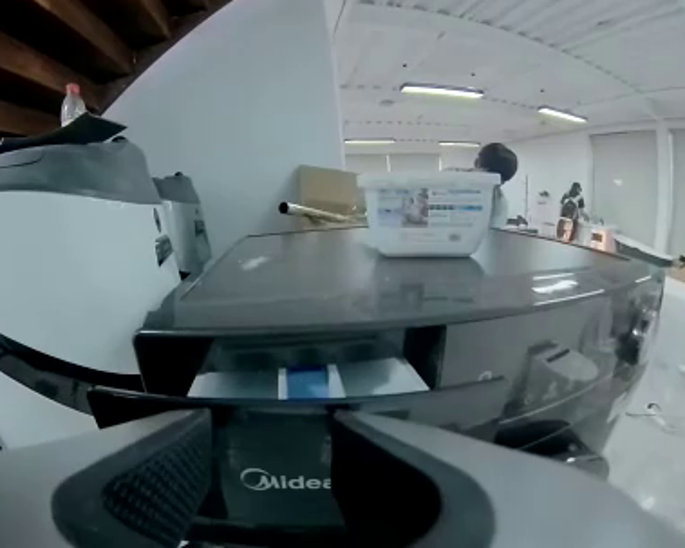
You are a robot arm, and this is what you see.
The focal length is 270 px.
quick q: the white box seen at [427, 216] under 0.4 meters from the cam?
Yep
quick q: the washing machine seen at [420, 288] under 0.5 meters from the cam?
Yep
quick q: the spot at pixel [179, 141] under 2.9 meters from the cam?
Yep
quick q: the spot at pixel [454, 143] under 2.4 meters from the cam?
Nope
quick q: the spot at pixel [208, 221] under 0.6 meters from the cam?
Nope
